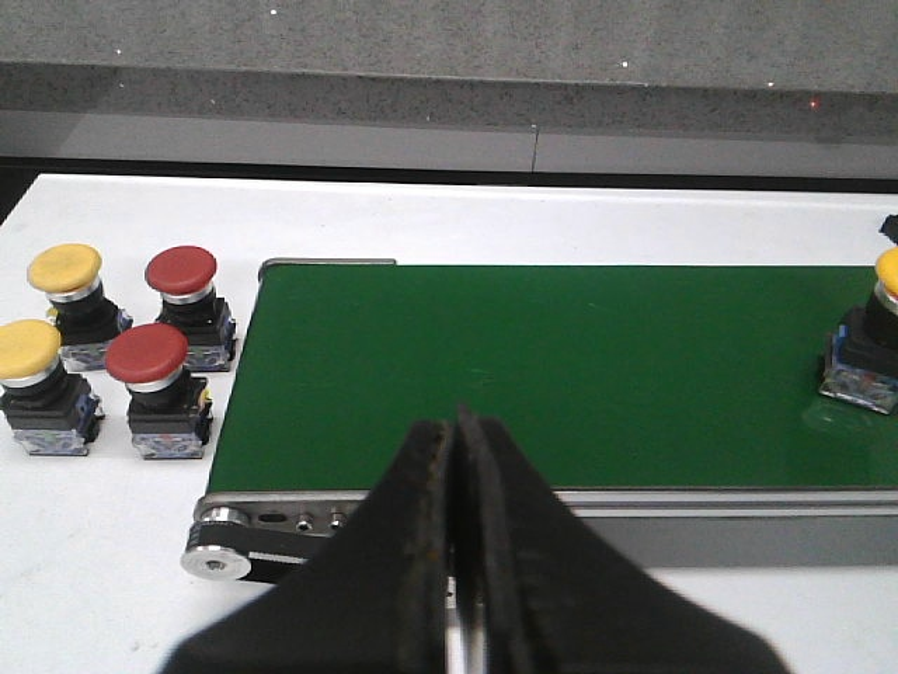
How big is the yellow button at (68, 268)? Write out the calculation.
Physical size ≈ 3.6 cm
Endpoints: (30, 268), (98, 268)
Size in pixels = 98 − 30 = 68 px
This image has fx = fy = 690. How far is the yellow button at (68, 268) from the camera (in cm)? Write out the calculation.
Distance = focal length × physical size ÷ size in pixels = 690 × 3.6 ÷ 68 = 36.5 cm
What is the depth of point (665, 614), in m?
0.063
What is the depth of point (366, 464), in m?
0.305
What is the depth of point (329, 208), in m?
0.556
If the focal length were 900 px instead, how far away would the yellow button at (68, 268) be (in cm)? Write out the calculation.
Distance = focal length × physical size ÷ size in pixels = 900 × 3.6 ÷ 68 = 47.6 cm
